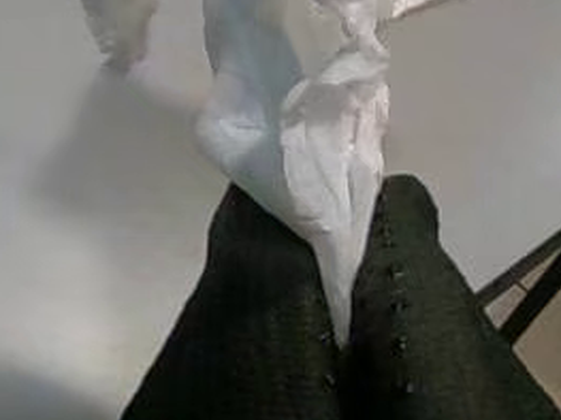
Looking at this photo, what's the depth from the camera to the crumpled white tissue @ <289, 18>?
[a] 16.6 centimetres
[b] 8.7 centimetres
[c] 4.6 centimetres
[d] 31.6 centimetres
b
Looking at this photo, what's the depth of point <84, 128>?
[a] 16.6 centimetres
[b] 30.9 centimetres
a
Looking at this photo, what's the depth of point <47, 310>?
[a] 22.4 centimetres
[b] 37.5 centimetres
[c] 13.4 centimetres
c
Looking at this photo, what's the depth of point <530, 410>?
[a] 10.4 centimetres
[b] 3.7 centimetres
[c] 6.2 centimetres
c
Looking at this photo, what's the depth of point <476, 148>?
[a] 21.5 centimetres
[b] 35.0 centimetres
a
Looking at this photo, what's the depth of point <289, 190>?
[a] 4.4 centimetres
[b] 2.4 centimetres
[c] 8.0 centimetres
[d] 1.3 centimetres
c
